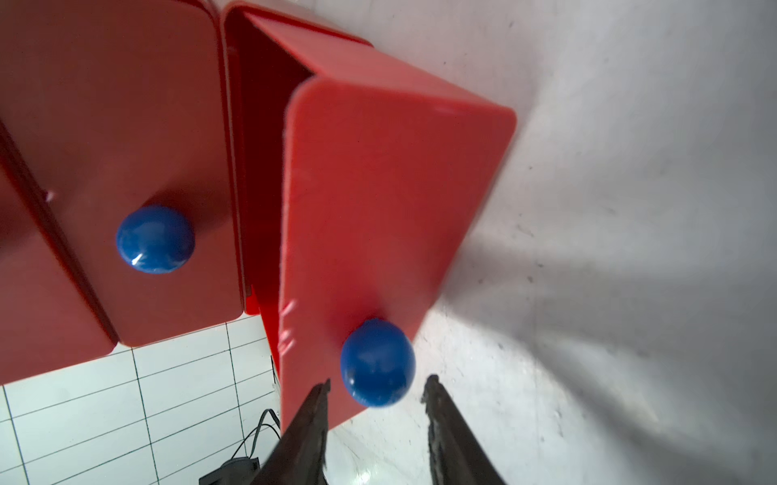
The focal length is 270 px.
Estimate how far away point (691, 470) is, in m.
0.065
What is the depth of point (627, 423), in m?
0.075
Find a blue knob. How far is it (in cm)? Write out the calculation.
Location: (155, 236)
Opposite edges: (155, 205), (155, 273)
Apparent size = 273 - 205 = 68 px
Actual size ≈ 3.0 cm
Distance = focal length * actual size / apparent size = 270 * 3.0 / 68 = 11.9 cm
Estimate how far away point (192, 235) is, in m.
0.139
